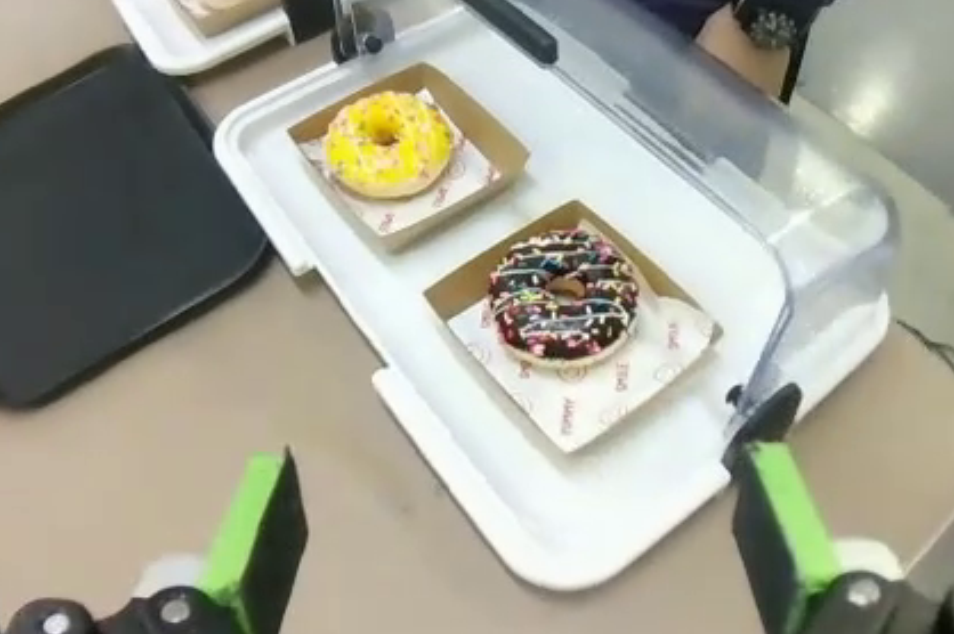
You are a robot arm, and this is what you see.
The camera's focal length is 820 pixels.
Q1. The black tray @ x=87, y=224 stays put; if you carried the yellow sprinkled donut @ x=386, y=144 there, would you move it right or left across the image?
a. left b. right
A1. a

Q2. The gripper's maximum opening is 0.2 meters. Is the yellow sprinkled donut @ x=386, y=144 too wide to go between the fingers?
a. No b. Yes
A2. a

